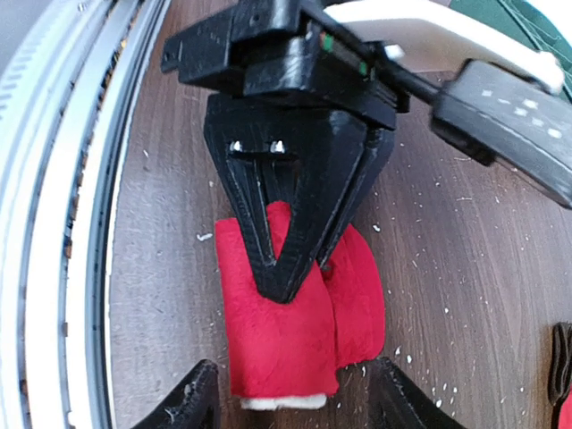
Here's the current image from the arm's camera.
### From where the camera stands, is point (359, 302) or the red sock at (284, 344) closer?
the red sock at (284, 344)

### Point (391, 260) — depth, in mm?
around 176 mm

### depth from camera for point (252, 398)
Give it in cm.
around 10.2 cm

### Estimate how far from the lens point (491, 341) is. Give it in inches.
around 6.7 in

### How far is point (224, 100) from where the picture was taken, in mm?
around 109 mm

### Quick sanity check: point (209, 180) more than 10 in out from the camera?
nope

